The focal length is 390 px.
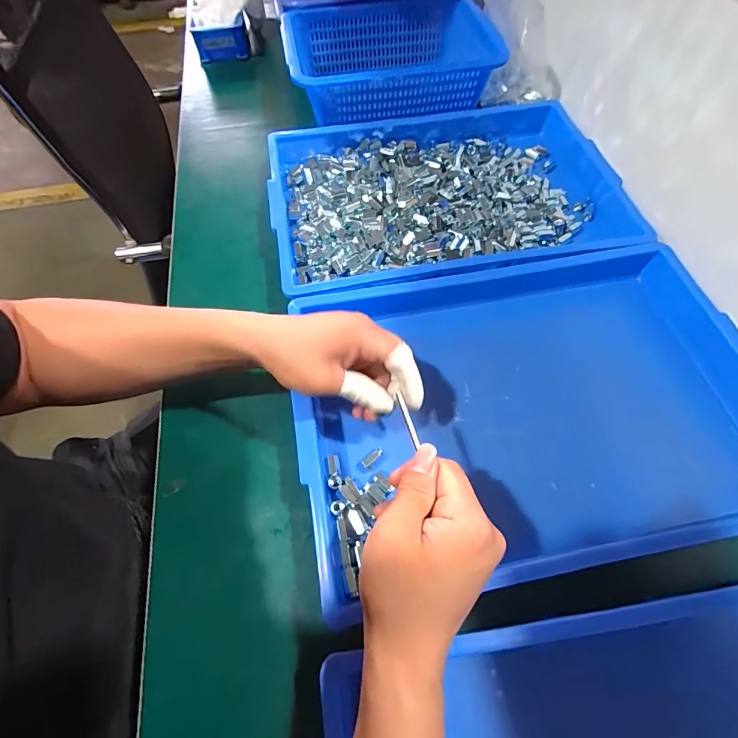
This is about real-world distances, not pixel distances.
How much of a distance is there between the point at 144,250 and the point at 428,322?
521 millimetres

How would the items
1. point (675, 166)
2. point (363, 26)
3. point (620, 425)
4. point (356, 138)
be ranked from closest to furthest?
1. point (620, 425)
2. point (675, 166)
3. point (356, 138)
4. point (363, 26)

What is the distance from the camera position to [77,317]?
0.330m

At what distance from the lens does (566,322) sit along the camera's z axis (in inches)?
17.33

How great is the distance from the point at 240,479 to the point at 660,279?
486mm

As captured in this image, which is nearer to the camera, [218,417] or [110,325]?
[110,325]

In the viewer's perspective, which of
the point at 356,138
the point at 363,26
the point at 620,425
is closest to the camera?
the point at 620,425

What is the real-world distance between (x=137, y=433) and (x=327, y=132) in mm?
469

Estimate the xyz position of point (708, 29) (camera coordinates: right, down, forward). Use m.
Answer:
(0.310, -0.310, 0.358)

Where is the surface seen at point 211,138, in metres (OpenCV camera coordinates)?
(-0.244, -0.356, 0.607)

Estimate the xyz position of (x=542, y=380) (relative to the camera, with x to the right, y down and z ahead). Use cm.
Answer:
(18.2, 1.2, 41.0)

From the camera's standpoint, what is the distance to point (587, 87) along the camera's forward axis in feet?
1.672

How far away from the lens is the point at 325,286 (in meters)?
0.411

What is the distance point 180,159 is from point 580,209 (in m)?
0.565

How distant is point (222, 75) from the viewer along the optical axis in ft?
2.322

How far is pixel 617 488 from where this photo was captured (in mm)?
354

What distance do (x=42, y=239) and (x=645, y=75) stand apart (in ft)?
7.012

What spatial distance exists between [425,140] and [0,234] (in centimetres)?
196.3

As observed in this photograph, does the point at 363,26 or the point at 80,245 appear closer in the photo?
the point at 363,26

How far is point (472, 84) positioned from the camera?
0.556 m

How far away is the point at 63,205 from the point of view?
5.352ft

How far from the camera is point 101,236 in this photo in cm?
173.6

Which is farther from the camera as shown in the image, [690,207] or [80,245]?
[80,245]
